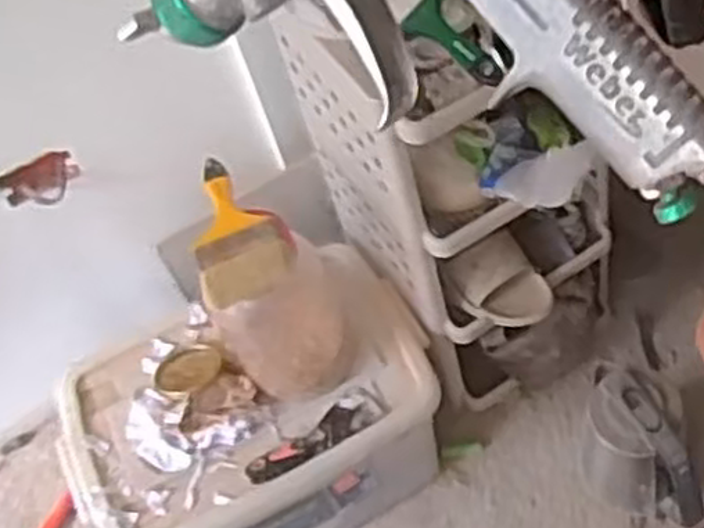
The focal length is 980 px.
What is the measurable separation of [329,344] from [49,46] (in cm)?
51.2

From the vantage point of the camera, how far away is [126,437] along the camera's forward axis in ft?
4.527

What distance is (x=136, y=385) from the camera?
1443 millimetres

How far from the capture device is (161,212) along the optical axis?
1.474 metres

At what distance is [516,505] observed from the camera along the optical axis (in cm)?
148.8

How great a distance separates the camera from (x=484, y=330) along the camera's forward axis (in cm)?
137.7

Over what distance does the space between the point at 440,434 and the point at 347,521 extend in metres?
0.199

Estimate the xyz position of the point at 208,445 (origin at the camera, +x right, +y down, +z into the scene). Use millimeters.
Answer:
(-181, 238, 1347)

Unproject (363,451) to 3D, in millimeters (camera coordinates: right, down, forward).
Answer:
(20, 248, 1318)

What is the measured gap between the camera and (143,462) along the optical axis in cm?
135.7

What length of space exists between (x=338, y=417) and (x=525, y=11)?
1142 millimetres

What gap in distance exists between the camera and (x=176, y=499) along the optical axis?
1.316 m

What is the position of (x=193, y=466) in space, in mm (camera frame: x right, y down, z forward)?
(-199, 263, 1341)

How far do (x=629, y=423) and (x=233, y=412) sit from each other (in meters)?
0.526

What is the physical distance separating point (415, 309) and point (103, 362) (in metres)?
0.453

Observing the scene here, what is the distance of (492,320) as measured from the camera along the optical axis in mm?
1371

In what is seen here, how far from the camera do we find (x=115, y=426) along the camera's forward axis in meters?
1.402

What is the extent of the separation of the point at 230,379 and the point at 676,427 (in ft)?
1.995
